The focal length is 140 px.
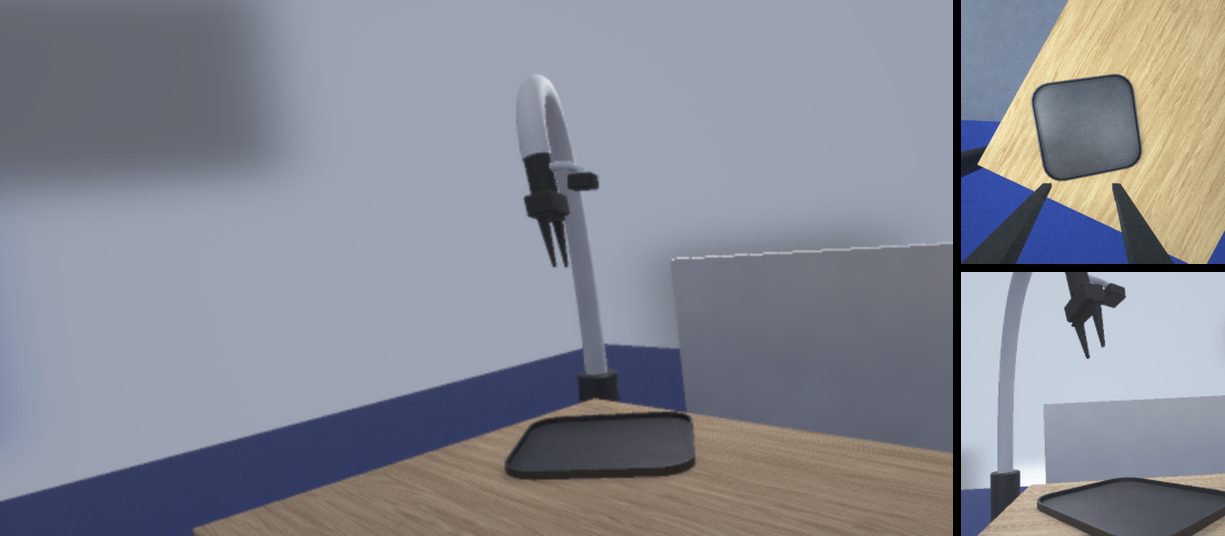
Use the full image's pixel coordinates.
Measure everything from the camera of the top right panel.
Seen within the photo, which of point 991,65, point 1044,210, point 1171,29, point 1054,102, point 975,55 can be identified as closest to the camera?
point 1054,102

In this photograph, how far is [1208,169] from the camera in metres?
0.45

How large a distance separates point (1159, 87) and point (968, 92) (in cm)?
76.0

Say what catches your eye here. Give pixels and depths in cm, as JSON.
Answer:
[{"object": "tray", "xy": [1086, 126], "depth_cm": 40.0}]

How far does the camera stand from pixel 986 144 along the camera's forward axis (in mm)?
1213

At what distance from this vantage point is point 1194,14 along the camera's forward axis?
0.42 m

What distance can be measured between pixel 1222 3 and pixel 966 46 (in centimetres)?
85.4

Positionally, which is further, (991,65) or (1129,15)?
(991,65)

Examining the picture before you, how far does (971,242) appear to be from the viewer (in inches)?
48.77

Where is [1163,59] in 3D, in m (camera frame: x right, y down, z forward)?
(0.211, -0.217, 0.416)

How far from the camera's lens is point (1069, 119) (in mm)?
394

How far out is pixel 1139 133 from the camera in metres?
0.41

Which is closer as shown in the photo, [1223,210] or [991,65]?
[1223,210]

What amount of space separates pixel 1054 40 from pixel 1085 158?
1.118ft

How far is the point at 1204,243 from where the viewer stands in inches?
18.07

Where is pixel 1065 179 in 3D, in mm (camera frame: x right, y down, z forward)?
(-79, 135, 392)

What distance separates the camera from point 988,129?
3.967 feet

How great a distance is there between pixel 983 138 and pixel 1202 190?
1517mm
